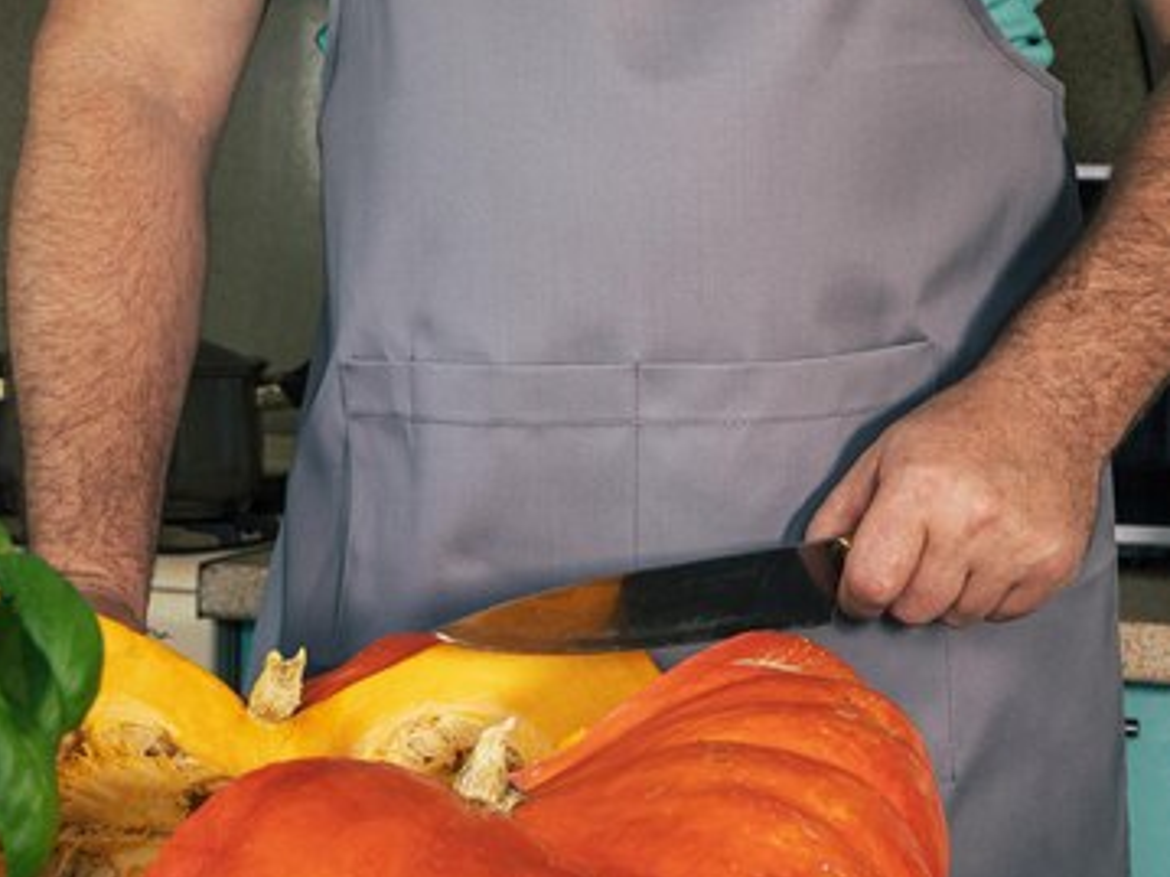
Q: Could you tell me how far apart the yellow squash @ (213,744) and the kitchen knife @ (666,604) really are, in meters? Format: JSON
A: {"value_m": 0.285}
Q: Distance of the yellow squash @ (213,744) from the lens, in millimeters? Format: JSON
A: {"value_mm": 1776}
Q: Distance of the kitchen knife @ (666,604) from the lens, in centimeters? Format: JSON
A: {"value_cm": 197.4}
